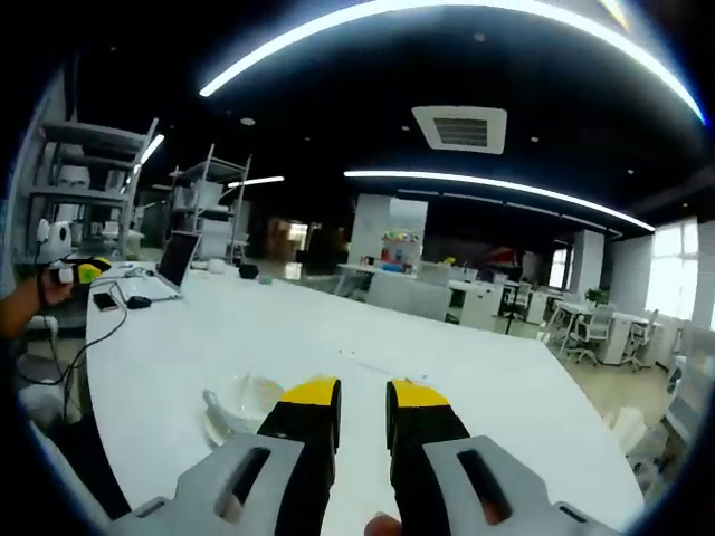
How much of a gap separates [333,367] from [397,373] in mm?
152

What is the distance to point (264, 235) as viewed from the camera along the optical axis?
5577 millimetres

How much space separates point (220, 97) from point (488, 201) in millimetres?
5269

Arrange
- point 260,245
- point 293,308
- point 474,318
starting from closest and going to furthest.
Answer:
point 293,308 < point 474,318 < point 260,245

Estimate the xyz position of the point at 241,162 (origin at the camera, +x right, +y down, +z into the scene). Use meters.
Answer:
(-2.496, -2.221, 4.058)

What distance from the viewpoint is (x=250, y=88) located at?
6.161 ft

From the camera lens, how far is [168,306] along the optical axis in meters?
0.61

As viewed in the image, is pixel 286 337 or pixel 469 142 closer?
pixel 286 337

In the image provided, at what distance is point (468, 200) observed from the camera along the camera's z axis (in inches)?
192.43

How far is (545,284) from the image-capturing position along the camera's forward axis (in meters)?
4.38

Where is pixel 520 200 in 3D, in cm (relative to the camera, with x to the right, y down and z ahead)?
(330.1, -146.1, 401.5)

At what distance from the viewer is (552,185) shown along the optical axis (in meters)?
2.72

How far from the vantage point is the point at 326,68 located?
5.356ft

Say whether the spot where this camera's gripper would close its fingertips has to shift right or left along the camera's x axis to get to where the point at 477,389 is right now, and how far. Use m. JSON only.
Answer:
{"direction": "right", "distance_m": 0.258}

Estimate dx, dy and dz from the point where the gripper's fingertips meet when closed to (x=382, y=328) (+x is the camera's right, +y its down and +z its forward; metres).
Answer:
(0.062, 0.163, 0.727)

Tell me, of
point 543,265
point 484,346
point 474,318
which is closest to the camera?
point 484,346

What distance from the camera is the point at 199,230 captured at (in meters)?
2.16

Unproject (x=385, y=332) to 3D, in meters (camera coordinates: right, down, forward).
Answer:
(0.082, 0.221, 0.817)

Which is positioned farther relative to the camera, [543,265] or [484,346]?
[543,265]

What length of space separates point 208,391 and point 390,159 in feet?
12.93

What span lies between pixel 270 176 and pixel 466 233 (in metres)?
4.72

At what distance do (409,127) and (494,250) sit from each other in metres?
3.56

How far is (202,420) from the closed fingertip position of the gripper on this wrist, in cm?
32.3

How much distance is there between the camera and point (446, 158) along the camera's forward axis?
3.09 metres

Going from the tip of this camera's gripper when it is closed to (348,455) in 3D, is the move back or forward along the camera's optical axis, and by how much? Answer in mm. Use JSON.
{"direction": "forward", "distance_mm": 125}

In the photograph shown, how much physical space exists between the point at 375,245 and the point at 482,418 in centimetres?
528.8
